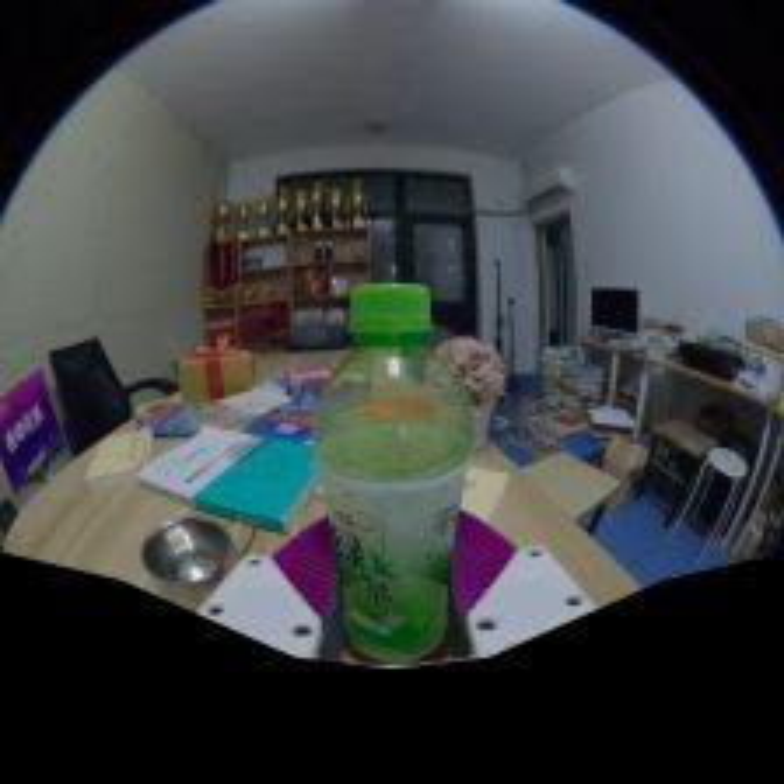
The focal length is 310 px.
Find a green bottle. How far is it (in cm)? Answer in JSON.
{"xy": [393, 435], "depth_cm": 8.7}
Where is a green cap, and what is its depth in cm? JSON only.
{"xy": [376, 309], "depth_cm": 9.6}
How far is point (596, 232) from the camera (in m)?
2.062
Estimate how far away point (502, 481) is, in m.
0.353
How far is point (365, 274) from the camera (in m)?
3.119
